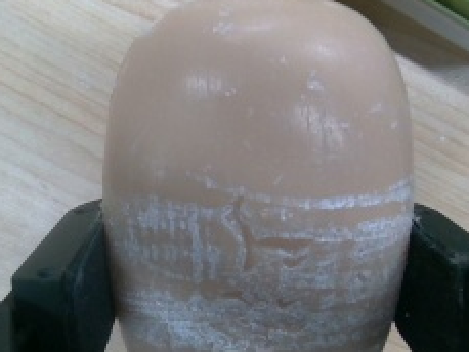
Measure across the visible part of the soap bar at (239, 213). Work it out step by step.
True size ≈ 5.5 cm
Opposite edges: (103, 213), (412, 213)
Apparent size = 412 - 103 = 309 px
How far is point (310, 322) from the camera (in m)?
0.076
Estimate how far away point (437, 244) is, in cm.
7.9
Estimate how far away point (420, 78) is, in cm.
13.6
